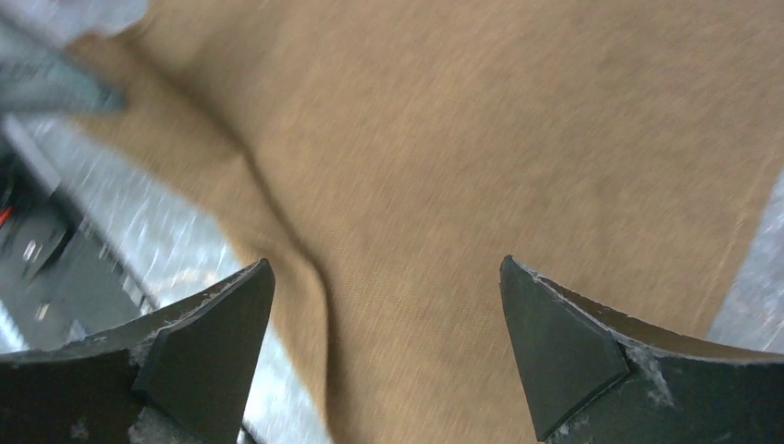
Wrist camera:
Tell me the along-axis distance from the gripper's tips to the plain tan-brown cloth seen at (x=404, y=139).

13.4 centimeters.

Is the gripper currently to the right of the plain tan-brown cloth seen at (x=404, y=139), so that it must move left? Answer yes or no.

No.

